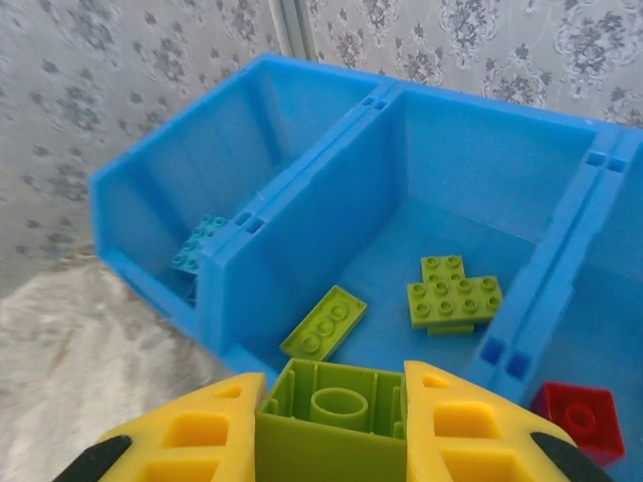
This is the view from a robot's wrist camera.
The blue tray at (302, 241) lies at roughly 27 cm from the camera.
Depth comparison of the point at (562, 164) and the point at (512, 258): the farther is the point at (512, 258).
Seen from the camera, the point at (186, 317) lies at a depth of 27 cm.
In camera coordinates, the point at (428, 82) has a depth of 46 cm.
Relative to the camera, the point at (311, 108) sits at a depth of 38 cm.
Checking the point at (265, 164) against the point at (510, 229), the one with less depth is the point at (510, 229).
